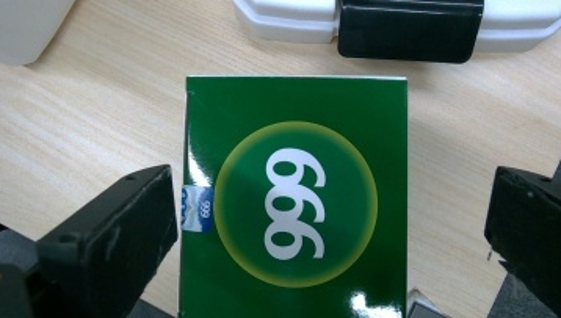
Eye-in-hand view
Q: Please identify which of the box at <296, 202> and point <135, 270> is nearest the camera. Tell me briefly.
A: The nearer one is point <135, 270>.
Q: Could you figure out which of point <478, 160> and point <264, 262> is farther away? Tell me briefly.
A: Point <478, 160> is more distant.
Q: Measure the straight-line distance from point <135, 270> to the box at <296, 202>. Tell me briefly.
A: Best guess: 0.052 m.
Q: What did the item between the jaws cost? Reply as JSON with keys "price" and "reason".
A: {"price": null, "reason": "The photo doesn't show what it cost."}
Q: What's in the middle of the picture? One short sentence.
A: It's a green box with a round emblem on it.
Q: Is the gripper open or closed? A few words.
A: It's open.
